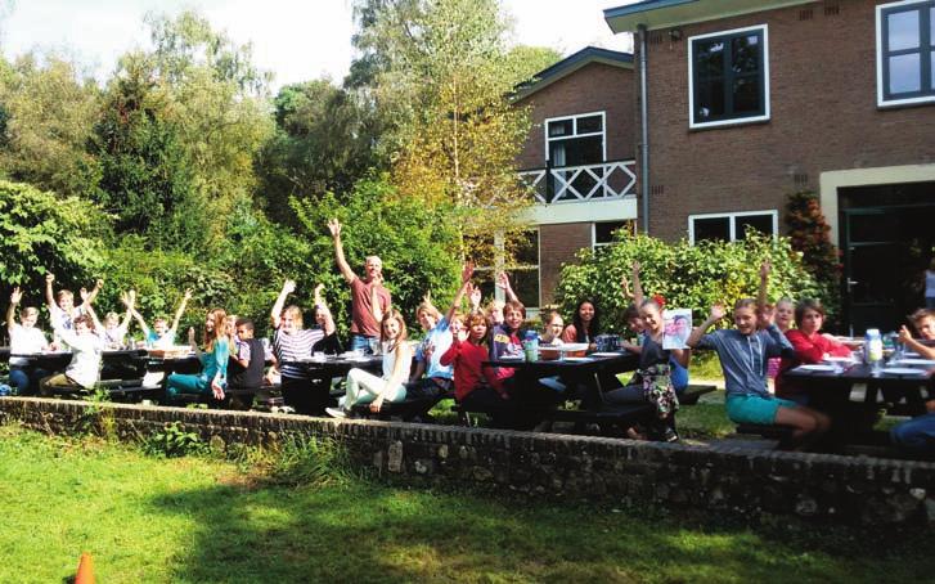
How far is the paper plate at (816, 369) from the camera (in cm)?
598.4
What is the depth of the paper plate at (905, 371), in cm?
563.3
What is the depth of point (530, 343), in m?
6.961
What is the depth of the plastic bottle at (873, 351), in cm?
591.4
